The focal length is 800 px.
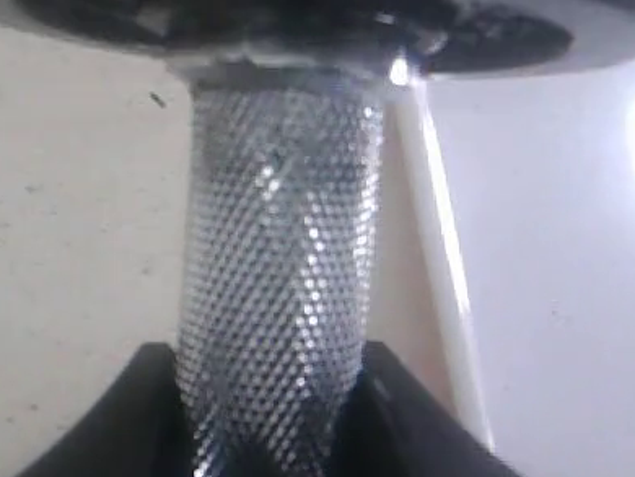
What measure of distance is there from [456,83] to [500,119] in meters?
0.021

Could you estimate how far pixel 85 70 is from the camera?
0.583ft

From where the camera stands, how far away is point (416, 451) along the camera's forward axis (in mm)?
87

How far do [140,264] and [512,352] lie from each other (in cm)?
12.3

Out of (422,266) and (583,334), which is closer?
(422,266)

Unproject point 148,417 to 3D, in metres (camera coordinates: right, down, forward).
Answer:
(-0.020, 0.021, 0.093)

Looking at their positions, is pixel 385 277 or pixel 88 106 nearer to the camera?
pixel 88 106

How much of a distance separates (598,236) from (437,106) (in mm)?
82

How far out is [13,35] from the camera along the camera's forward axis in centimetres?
16.9

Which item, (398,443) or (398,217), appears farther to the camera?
(398,217)

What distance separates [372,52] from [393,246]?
138 millimetres

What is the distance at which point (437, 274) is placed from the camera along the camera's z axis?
0.767 ft

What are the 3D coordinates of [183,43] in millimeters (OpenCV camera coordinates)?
(-15, -22, 90)

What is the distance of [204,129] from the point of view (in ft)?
0.315

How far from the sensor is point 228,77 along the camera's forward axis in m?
0.090

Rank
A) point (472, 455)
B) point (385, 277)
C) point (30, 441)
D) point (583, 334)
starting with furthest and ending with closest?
point (583, 334)
point (385, 277)
point (30, 441)
point (472, 455)

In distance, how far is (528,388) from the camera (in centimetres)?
25.0

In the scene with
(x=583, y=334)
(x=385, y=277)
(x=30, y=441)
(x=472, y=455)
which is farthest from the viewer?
(x=583, y=334)

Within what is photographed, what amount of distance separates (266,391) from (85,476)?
2.4cm

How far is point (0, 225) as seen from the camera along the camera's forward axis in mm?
163

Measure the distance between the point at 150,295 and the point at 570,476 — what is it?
15.2 centimetres

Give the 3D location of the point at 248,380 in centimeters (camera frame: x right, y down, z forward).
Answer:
(-0.8, 1.7, 9.5)

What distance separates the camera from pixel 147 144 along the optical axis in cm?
18.5
